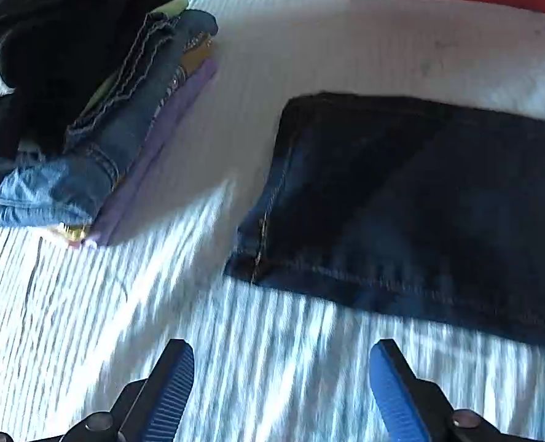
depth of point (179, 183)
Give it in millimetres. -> 284
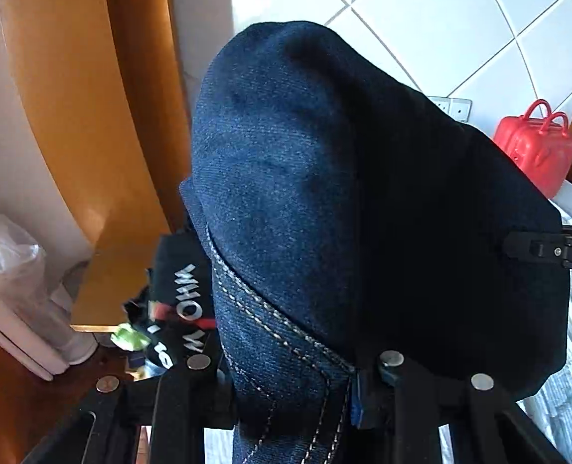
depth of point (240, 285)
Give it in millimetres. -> 89
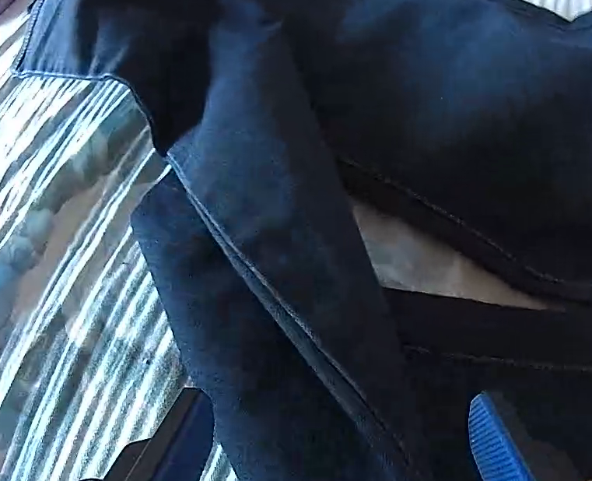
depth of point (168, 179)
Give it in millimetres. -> 228
